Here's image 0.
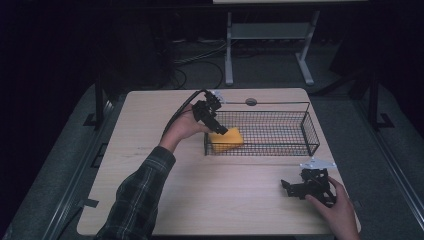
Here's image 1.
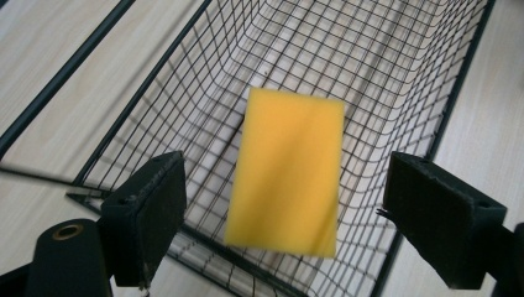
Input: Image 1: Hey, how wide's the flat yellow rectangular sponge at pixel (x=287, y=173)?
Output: 6.6 centimeters
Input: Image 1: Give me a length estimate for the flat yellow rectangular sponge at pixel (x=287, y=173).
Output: 10.4 centimeters
